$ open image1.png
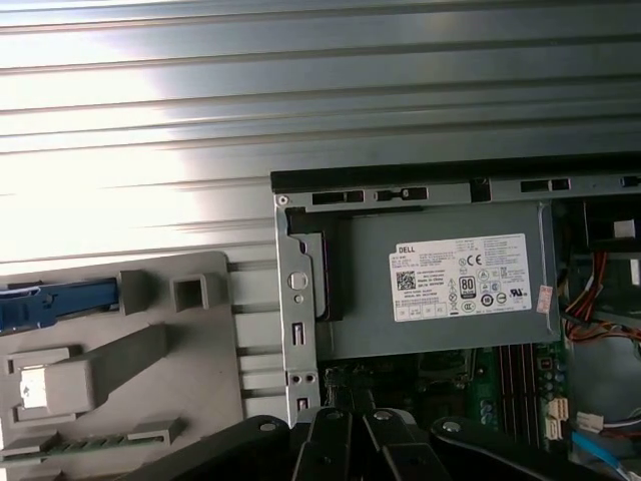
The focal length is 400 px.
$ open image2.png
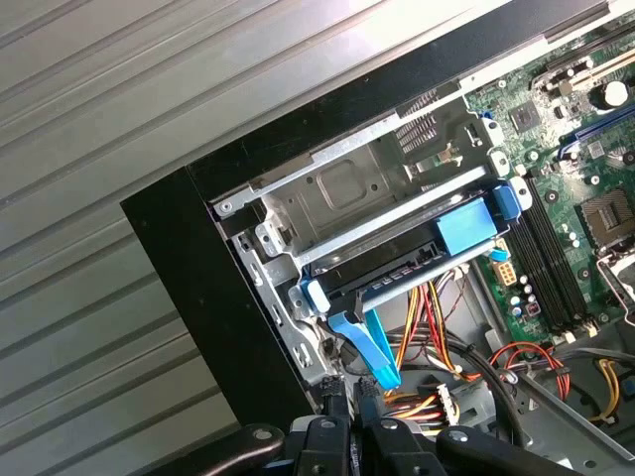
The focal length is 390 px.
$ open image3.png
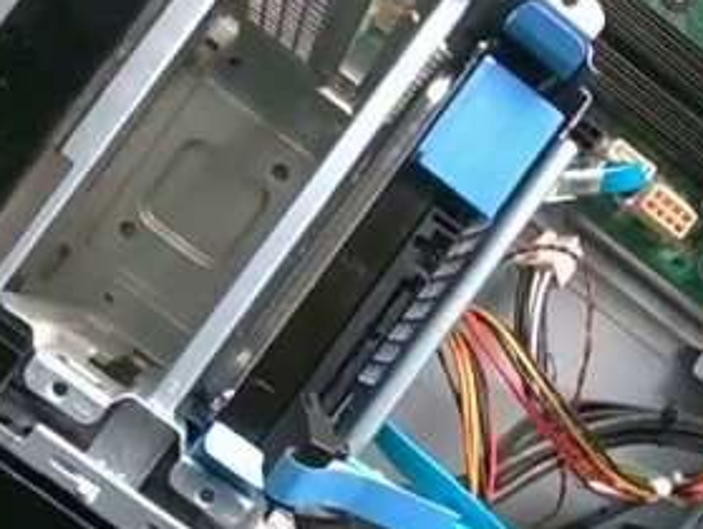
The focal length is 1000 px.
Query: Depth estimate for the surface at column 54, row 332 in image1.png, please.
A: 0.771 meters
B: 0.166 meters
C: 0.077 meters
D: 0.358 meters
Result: D
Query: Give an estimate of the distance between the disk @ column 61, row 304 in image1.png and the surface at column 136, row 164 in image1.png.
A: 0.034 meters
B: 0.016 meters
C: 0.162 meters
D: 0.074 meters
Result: C
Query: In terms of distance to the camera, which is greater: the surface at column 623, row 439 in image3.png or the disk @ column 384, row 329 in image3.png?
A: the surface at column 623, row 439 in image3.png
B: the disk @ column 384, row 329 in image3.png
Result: A
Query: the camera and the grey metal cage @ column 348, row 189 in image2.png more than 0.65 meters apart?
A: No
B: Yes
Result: A
